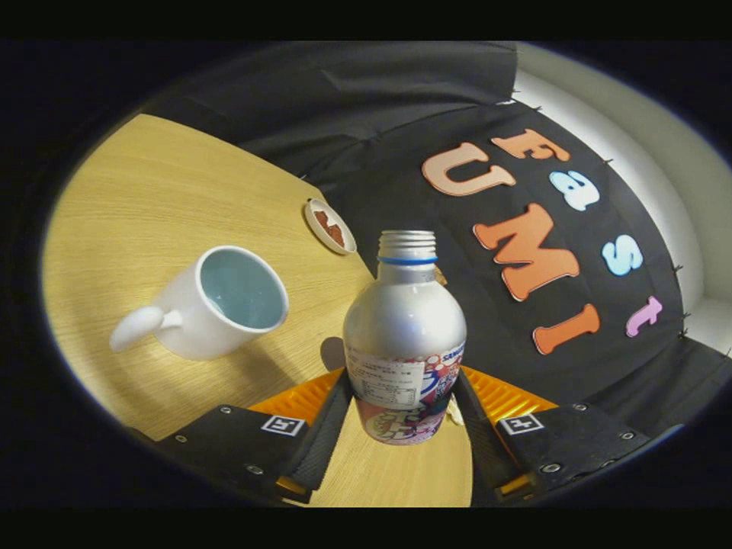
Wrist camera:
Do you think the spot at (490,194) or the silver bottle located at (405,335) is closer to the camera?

silver bottle located at (405,335)

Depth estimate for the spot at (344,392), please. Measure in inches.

4.9

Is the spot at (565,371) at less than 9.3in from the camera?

No.

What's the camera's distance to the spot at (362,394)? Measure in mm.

123

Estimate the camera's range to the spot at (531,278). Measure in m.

0.586

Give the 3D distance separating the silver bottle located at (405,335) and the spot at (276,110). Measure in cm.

88.1

